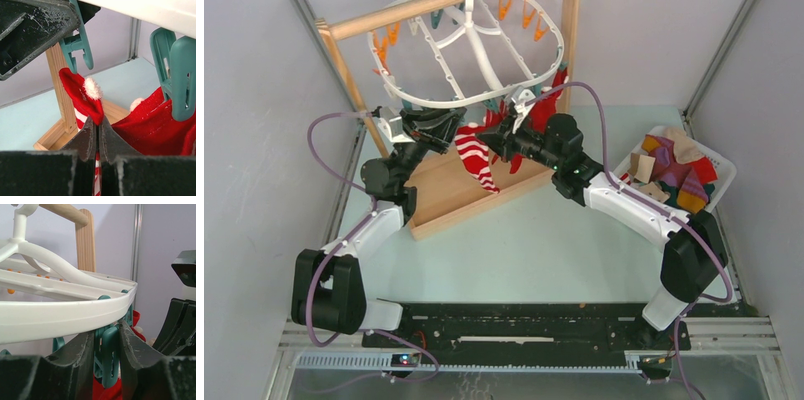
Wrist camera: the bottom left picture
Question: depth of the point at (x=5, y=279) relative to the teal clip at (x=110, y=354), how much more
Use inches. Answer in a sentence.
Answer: The point at (x=5, y=279) sits deeper in the scene than the teal clip at (x=110, y=354), by 1.8 inches.

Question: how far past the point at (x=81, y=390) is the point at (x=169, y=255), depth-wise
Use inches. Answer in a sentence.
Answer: Depth-wise, the point at (x=169, y=255) exceeds the point at (x=81, y=390) by 29.2 inches.

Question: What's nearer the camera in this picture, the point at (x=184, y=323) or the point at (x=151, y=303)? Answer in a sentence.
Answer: When the point at (x=184, y=323) and the point at (x=151, y=303) are compared by distance to the camera, the closer is the point at (x=184, y=323).

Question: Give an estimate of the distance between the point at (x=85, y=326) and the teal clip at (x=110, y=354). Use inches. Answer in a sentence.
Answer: The 3D distance between the point at (x=85, y=326) and the teal clip at (x=110, y=354) comes to 1.5 inches.

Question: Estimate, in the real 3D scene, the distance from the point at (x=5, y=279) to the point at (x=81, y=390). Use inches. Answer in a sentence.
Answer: The point at (x=5, y=279) and the point at (x=81, y=390) are 5.2 inches apart.

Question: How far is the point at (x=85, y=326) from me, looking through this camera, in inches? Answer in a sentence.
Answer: The image puts the point at (x=85, y=326) at a depth of 3.7 inches.

